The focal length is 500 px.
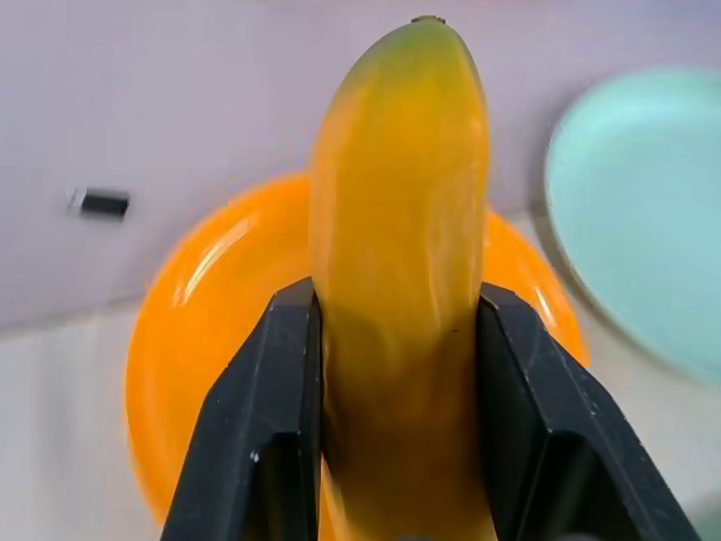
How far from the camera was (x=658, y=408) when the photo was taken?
0.225m

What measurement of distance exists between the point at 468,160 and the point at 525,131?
0.809 feet

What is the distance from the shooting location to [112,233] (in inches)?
10.18

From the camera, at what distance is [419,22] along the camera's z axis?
0.083m

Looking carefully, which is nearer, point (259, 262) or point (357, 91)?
point (357, 91)

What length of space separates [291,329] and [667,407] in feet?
0.718

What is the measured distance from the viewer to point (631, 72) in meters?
0.324

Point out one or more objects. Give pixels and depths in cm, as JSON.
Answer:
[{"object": "long yellow banana", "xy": [405, 217], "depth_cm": 7.4}]

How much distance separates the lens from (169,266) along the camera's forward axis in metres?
0.229

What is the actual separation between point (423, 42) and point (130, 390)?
0.623 feet

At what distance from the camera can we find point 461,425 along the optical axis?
0.076m

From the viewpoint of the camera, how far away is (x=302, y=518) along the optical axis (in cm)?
6.4

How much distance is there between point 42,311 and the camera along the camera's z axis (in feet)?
0.783

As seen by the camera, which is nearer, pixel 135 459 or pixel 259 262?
pixel 135 459

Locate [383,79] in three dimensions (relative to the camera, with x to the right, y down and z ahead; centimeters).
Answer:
(0.3, -2.9, 7.6)

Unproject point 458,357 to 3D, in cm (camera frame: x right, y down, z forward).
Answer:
(1.5, 1.3, 7.6)

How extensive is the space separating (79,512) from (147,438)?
0.042 m
